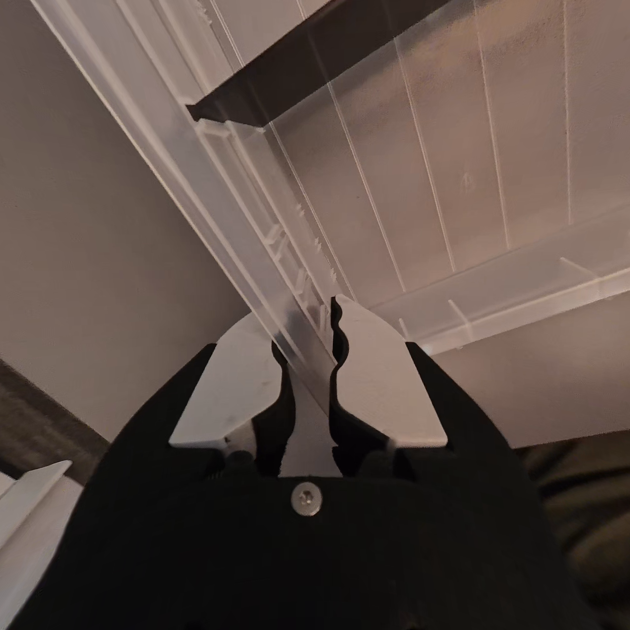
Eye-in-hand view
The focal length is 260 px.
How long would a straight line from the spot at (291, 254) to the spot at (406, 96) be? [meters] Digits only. 0.100
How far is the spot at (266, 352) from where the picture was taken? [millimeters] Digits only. 90
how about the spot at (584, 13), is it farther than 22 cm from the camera No.
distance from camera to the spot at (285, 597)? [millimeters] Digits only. 39
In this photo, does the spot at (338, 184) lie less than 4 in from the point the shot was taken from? No.
